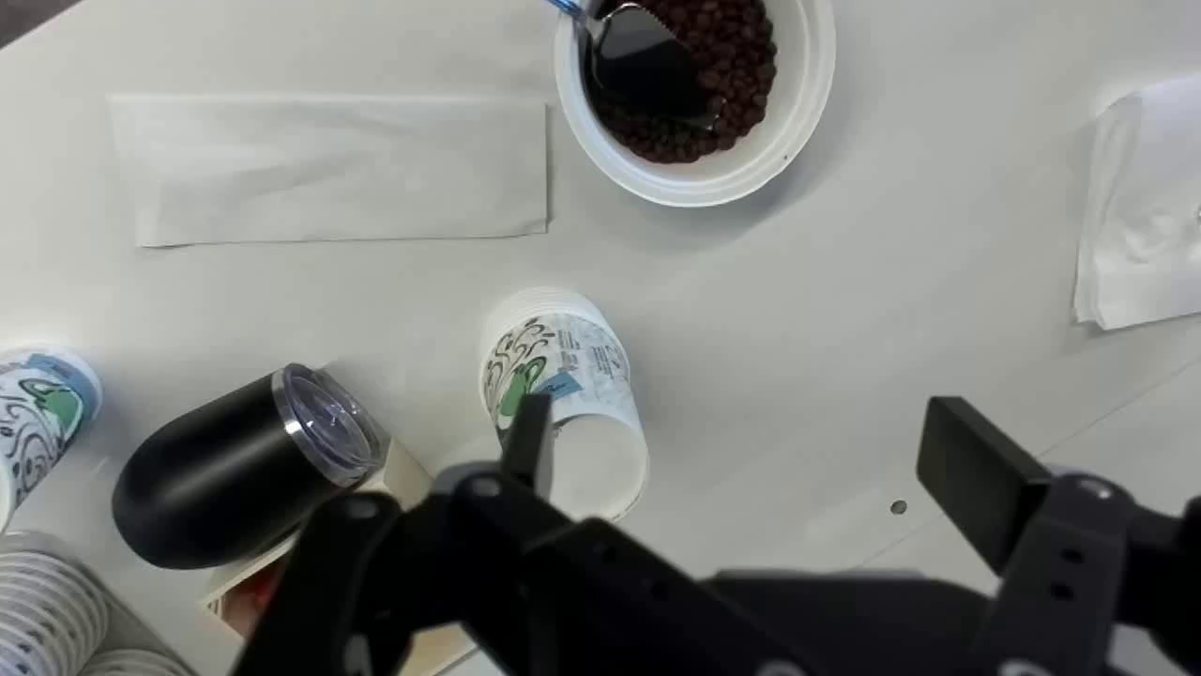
From this photo, how wide is the white tissue paper at <251, 167>?
81 mm.
Compute the real length of the white tissue paper at <251, 167>.
236 mm.
